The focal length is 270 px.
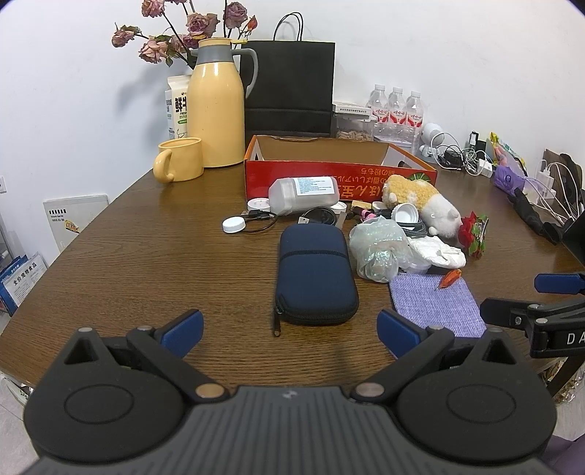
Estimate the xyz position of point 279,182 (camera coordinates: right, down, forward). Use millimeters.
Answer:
(-14, -78, 343)

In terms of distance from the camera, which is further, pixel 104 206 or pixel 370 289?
pixel 104 206

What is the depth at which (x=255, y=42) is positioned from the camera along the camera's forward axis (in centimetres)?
58.0

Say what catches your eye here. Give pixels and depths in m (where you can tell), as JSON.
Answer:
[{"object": "open red cardboard box", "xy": [340, 175]}, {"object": "yellow thermos", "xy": [216, 106], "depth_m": 0.528}, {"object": "wooden table", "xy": [145, 263], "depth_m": 0.289}, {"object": "navy zip case", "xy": [317, 279], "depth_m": 0.240}, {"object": "white bottle", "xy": [304, 193], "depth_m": 0.348}, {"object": "purple woven pouch", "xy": [437, 306], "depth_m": 0.240}]

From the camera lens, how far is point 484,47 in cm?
60.9

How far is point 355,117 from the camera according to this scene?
65.5 centimetres

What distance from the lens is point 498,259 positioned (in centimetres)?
31.7

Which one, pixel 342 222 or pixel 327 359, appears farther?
pixel 342 222

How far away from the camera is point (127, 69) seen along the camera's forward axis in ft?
2.128

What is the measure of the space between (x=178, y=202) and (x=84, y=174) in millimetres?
764

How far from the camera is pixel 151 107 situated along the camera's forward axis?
28.81 inches

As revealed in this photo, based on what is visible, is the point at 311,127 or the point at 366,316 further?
the point at 311,127

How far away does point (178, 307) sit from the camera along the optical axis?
234 millimetres

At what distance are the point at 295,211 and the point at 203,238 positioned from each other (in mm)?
127

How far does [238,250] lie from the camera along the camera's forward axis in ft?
1.044

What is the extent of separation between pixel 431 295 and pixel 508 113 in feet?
3.429

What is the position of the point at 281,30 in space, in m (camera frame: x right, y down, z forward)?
(-0.029, -0.638, 0.633)

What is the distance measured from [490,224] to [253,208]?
0.434m
